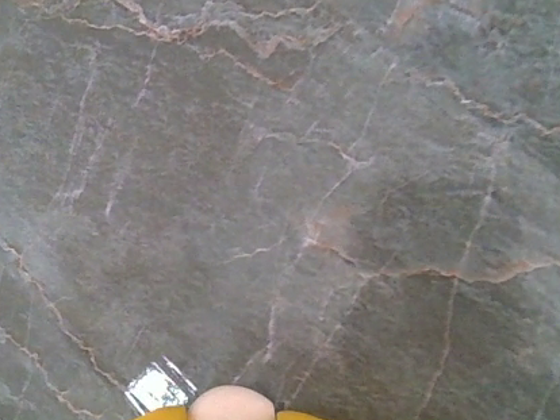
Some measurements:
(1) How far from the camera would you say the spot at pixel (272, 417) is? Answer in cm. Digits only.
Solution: 8.8
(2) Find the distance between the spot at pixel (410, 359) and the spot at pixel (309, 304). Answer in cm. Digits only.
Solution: 1.9
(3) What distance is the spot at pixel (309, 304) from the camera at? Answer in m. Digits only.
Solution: 0.093
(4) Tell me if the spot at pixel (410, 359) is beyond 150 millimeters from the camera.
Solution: No.
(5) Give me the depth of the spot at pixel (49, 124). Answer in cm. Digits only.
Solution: 10.8
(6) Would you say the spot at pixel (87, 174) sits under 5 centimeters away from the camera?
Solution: No.
